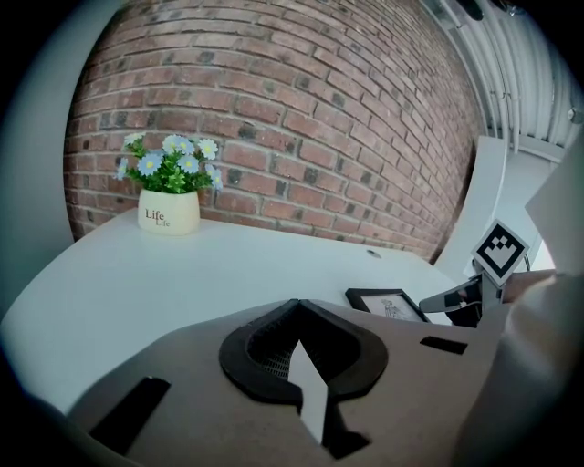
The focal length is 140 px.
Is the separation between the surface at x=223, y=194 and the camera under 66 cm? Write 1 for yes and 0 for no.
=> 1
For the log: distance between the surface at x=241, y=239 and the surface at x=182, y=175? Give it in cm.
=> 16.3 cm.
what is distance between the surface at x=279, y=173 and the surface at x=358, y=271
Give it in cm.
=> 31.0 cm.
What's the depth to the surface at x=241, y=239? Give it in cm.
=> 28.3 cm.
